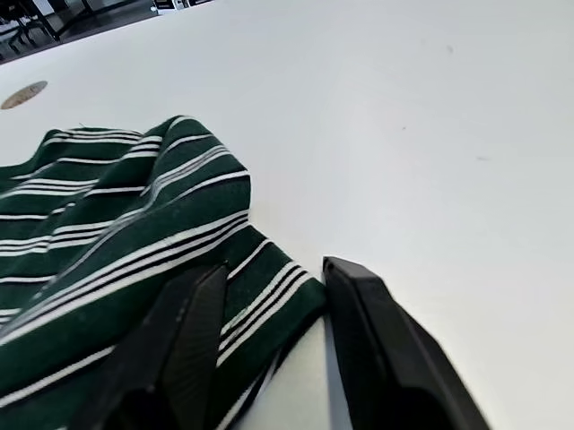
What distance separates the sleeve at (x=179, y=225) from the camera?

97 millimetres

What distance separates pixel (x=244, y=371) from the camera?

84 millimetres

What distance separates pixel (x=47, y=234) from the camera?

128 millimetres

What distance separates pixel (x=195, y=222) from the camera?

100 millimetres

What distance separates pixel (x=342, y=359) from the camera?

79 millimetres

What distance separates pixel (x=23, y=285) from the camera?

112 millimetres

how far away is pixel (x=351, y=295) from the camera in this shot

72 millimetres

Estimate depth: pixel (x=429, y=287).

97 millimetres

